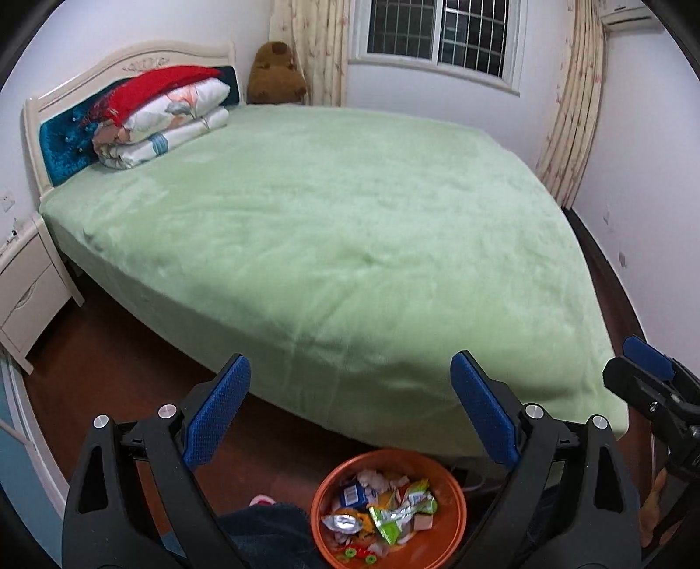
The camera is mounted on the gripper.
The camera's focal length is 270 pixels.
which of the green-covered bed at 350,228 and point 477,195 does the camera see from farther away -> That would be point 477,195.
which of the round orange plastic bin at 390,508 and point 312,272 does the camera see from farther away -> That would be the round orange plastic bin at 390,508.
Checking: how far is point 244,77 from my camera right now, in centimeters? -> The depth is 170.2 centimeters.
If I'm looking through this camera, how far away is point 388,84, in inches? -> It's about 74.6 inches away.
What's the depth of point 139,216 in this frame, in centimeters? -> Depth: 40.4 centimeters.
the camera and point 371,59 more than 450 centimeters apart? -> Nope.
